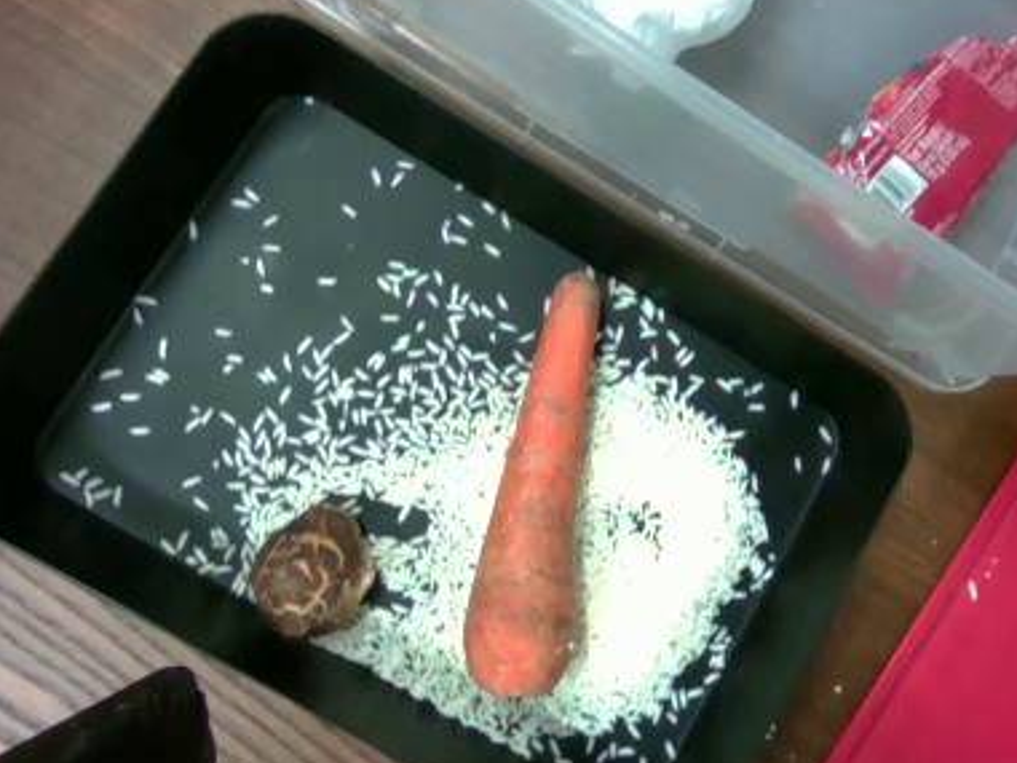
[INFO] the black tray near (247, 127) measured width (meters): 0.188
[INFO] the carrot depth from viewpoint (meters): 0.275
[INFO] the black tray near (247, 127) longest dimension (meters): 0.268
